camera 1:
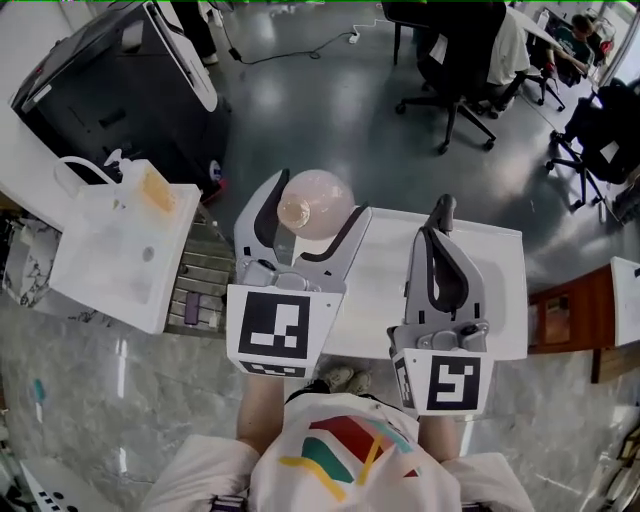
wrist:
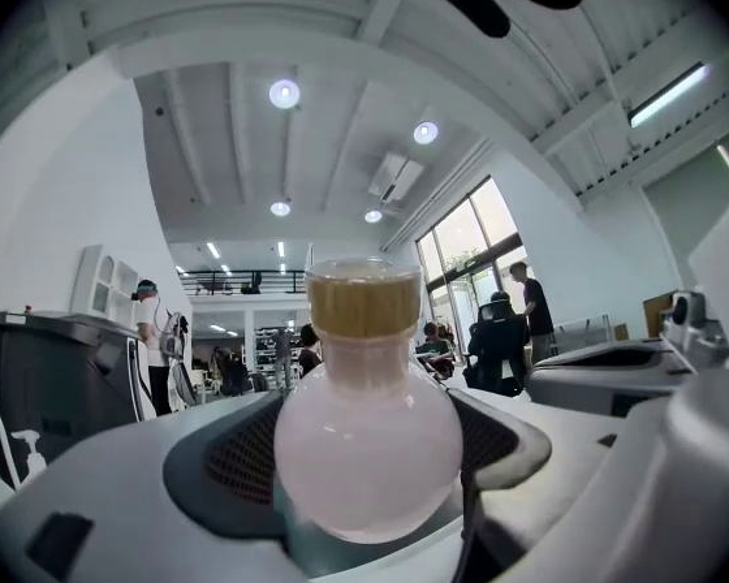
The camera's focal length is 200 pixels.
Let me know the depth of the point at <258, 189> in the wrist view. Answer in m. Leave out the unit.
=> 5.60
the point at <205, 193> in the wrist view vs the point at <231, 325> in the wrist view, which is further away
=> point at <231, 325> in the wrist view
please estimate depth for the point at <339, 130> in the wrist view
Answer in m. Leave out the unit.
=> 4.23
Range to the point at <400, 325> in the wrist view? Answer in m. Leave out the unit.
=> 0.07
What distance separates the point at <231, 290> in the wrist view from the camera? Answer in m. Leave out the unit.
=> 5.62
